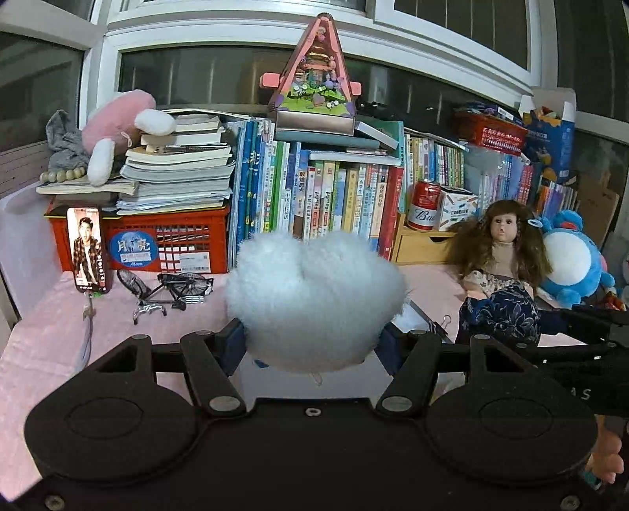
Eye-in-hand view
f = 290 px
How much distance separates the camera from point <74, 166>? Measure in centimetres. A rough figure will do. Number only.
Answer:
40
Let me know the depth of the red crate at <169, 244>. Measure in centimetres. A rough figure will do. Number only.
Answer:
50
Say which is nearer to the lens: the stacked books at <177, 169> or the wooden drawer box at <421, 244>.
Answer:
stacked books
does point <220, 28> exceed 100 centimetres in distance from the camera
(yes/no)
Answer:
no
Farther one, point <205, 111> or point <446, 176>?
Answer:
point <446, 176>
depth of point <497, 99> relative to point <166, 292>, how much more
Measure in centimetres. A rough figure will do. Number only.
Answer:
28
Work out how far point <115, 403> is from the camera's viewpoint. Measure in centimetres. A rough figure will do. Number only.
Answer:
5
